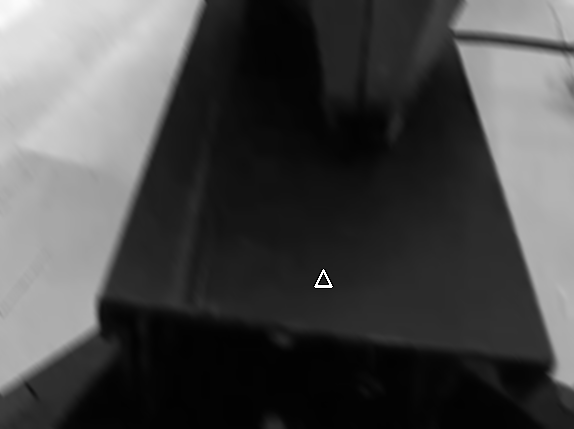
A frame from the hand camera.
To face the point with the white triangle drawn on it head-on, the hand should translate 0.4 cm right and 2.4 cm up.
